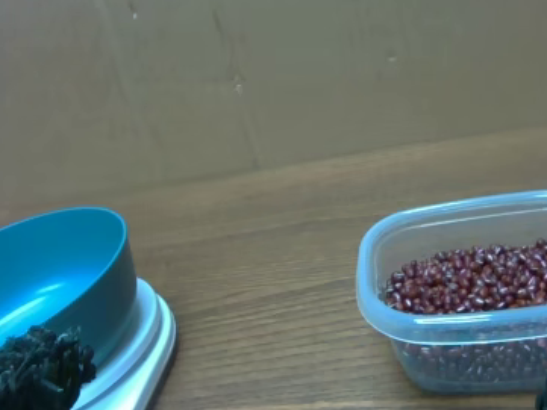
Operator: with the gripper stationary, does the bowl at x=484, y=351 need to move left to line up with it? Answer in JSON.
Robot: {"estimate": true}
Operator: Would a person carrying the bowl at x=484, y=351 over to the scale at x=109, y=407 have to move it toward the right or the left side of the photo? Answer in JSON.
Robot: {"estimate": "left"}
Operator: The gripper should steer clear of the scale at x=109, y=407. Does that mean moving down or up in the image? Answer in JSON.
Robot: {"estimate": "up"}
